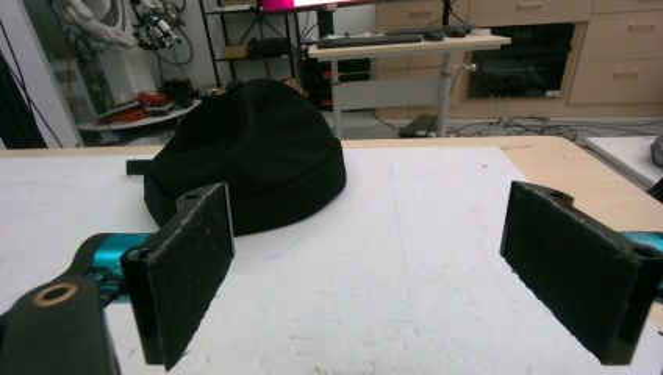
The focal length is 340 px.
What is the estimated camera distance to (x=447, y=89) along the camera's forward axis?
1.873 m

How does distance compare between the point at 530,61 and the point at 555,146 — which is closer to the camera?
the point at 555,146

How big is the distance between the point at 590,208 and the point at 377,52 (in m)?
1.216

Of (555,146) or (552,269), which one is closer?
(552,269)

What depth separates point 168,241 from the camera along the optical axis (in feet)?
0.226

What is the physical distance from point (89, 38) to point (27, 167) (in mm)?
2779

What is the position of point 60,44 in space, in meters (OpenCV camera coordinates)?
(-2.001, -1.053, 2.490)

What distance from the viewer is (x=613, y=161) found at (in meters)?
1.868

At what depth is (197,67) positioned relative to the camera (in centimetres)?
334.6

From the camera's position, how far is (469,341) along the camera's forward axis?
170mm

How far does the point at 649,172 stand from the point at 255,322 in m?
2.222

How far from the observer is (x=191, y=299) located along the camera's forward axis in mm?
77

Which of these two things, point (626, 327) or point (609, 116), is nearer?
point (626, 327)

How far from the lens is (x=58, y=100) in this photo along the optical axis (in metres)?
2.049

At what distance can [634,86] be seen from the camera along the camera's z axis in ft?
7.657

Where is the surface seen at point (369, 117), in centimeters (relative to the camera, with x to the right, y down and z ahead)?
(32.3, -58.0, 285.8)

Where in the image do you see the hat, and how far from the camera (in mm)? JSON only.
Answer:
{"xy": [249, 153], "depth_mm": 255}

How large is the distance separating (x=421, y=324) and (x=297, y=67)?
2961 millimetres
